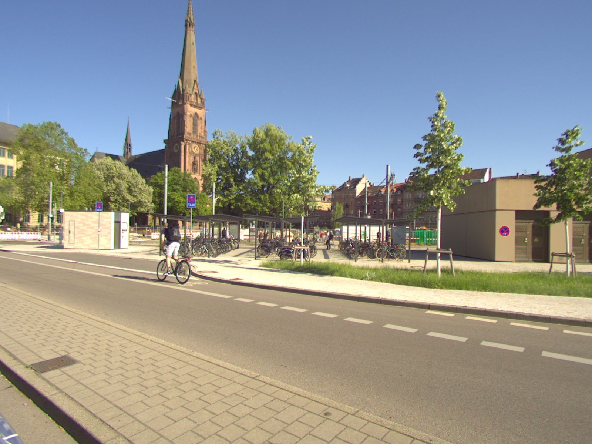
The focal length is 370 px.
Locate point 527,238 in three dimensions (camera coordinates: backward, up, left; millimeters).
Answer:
(-21522, -886, -12896)

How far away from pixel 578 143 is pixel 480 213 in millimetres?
9197

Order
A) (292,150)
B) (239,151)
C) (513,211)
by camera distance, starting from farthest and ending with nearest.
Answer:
(239,151) > (292,150) > (513,211)

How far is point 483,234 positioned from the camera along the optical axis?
2294cm

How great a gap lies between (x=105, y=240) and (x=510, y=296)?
25855 millimetres

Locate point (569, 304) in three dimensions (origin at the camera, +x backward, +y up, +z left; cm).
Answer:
(-853, -176, -599)

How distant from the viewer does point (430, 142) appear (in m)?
12.3

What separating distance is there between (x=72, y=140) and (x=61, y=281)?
70.4 meters

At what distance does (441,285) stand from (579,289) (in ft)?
12.9

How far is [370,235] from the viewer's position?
52752 mm

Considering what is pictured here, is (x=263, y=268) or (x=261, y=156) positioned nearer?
(x=263, y=268)

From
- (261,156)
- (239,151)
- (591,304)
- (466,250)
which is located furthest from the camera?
(239,151)

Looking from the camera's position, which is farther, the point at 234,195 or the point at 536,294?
the point at 234,195

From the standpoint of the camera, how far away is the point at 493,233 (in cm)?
2160

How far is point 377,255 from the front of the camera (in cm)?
2399

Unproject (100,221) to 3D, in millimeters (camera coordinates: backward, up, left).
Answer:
(-26484, 8, 14513)

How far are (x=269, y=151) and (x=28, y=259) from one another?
4813 centimetres

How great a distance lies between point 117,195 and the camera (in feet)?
247

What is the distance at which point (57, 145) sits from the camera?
213 ft

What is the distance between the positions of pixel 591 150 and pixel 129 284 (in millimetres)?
30875

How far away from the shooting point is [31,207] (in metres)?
68.4

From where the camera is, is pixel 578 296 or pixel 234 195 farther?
pixel 234 195

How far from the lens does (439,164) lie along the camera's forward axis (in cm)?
1257
